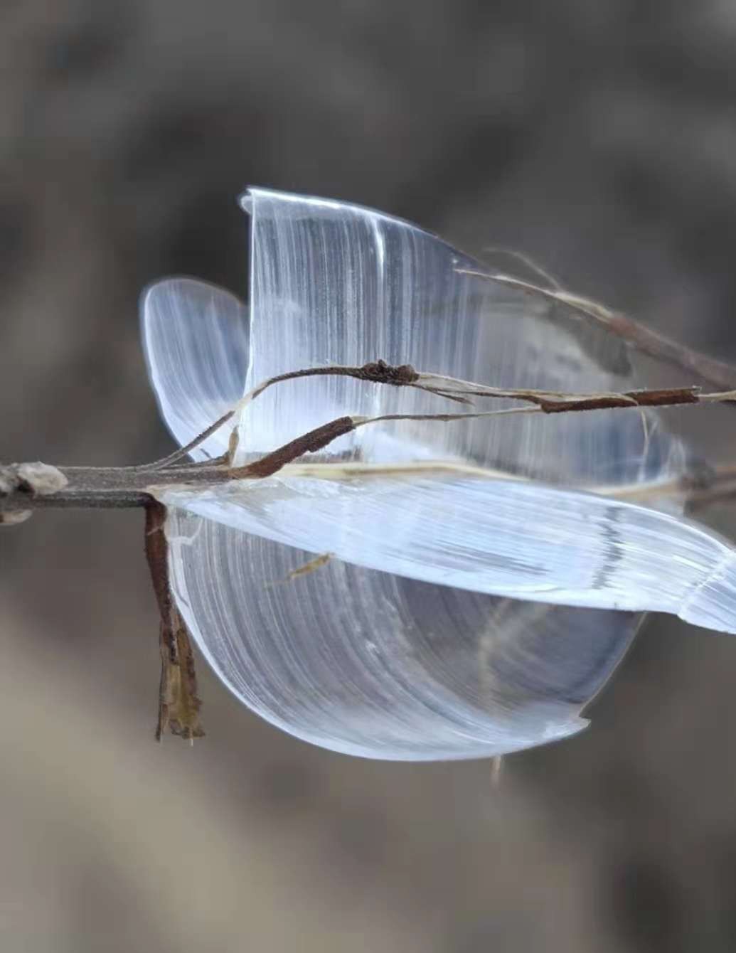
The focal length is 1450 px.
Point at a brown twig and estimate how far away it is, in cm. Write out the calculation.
Position in the image: (171, 639)
Edges: (151, 498), (187, 739)
Size in the image = √((187 - 151)² + (739 - 498)²) = 244 px
Real size ≈ 2.2 cm
Distance = focal length × real size / size in the image = 1450 × 2.2 / 244 = 13.1 cm
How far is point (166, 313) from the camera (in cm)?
15.3
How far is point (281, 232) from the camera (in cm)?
13.5
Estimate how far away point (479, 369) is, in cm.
15.2
